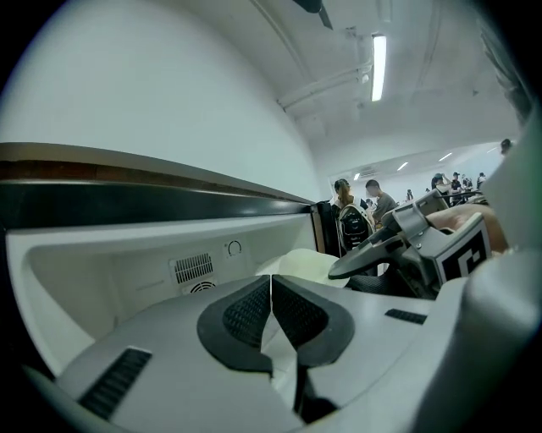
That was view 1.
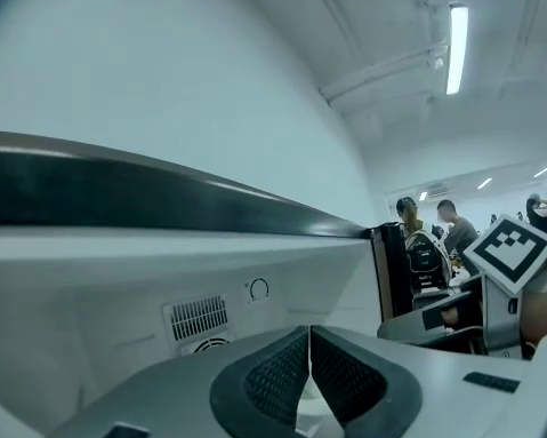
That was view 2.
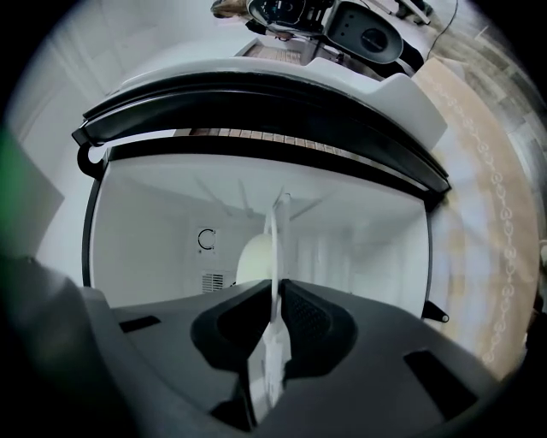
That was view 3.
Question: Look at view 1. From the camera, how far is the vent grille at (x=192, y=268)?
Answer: 24 centimeters

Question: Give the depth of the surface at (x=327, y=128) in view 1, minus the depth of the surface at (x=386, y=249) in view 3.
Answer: 233 centimeters

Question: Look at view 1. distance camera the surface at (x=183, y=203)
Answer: 7 centimeters

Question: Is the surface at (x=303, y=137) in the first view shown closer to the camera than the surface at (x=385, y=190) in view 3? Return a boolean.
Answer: false

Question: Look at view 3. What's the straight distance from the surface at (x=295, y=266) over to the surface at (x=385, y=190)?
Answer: 23 centimeters

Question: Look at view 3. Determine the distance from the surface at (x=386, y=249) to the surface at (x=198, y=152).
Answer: 33 centimeters

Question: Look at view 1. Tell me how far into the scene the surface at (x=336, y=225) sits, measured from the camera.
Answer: 29 centimeters

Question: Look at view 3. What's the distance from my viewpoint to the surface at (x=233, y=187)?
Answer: 12 centimeters

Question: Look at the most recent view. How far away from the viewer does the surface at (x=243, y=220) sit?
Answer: 27 centimeters

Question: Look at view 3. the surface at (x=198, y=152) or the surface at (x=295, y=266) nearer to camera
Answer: the surface at (x=198, y=152)

